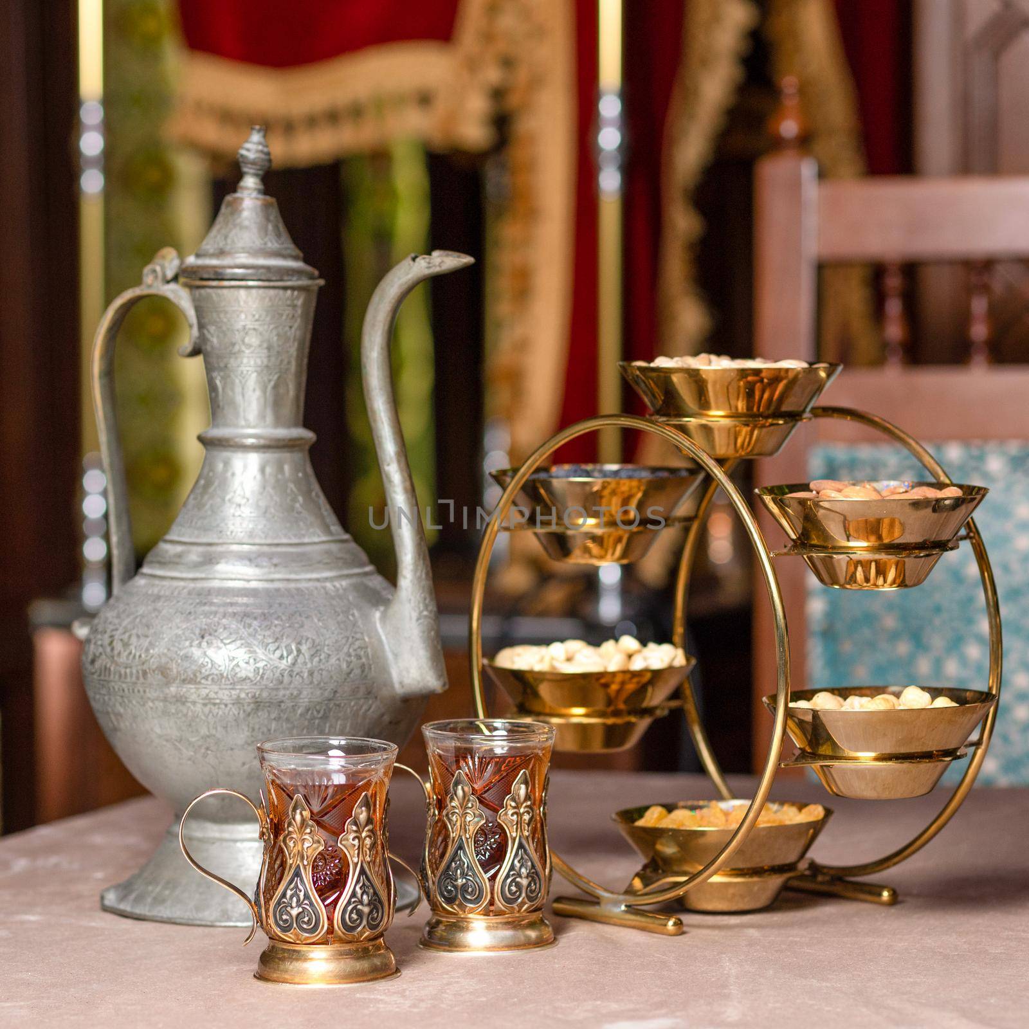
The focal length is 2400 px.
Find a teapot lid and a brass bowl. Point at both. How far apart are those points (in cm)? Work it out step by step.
Teapot lid: at (248, 229), depth ≈ 112.5 cm
Brass bowl: at (872, 517), depth ≈ 102.1 cm
Difference in the image plane ≈ 30.8 cm
Depth difference = 112.5 − 102.1 = 10.4 cm
Total distance = √(difference in the image plane² + depth difference²) = √(30.8² + 10.4²) = 32.5 cm
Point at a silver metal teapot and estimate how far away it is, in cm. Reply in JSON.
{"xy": [255, 560], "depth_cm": 110.4}
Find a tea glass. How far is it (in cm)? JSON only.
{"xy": [321, 859], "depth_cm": 97.9}
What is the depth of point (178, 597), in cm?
109.6
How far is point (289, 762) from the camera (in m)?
0.984
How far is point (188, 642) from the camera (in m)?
1.074
